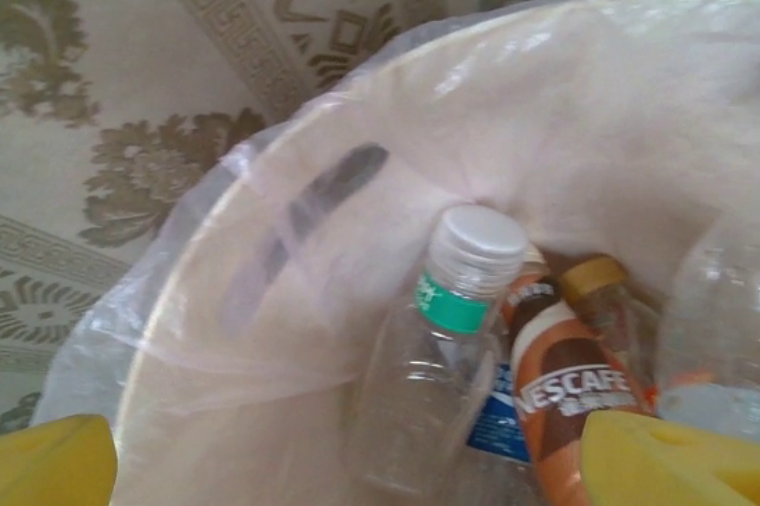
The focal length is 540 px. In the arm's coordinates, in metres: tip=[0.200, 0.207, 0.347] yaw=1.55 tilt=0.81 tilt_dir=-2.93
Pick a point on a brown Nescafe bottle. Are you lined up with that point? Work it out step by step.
Brown Nescafe bottle: at (567, 394)
Going straight down, the gripper lands at: (441, 428)
Offset right in the image ≈ 0.060 m
Offset up in the image ≈ 0.013 m
Image right, in the arm's axes = (cos(yaw), sin(yaw)) = (cos(1.55), sin(1.55)) = (0.021, 1.000)
Image up, in the arm's axes = (-sin(yaw), cos(yaw)) = (-1.000, 0.021)
Move = offset right * image right + offset up * image up = 0.060 * (0.021, 1.000) + 0.013 * (-1.000, 0.021) = (-0.012, 0.060) m
Goal = tip + move = (0.200, 0.207) + (-0.012, 0.060) = (0.188, 0.267) m
Length of the move = sqrt((-0.012)^2 + 0.060^2) = 0.061 m
Lined up (within 0.02 m)? 0.061 >= 0.02, so no
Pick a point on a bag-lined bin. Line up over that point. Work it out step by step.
Bag-lined bin: at (305, 225)
Going straight down, the gripper lands at: (441, 428)
Offset right in the image ≈ -0.034 m
Offset up in the image ≈ 0.072 m
Image right, in the arm's axes = (cos(yaw), sin(yaw)) = (cos(1.55), sin(1.55)) = (0.021, 1.000)
Image up, in the arm's axes = (-sin(yaw), cos(yaw)) = (-1.000, 0.021)
Move = offset right * image right + offset up * image up = -0.034 * (0.021, 1.000) + 0.072 * (-1.000, 0.021) = (-0.073, -0.032) m
Goal = tip + move = (0.200, 0.207) + (-0.073, -0.032) = (0.127, 0.175) m
Length of the move = sqrt((-0.073)^2 + (-0.032)^2) = 0.080 m
Lined up before moving (within 0.02 m)? 0.080 >= 0.02, so no
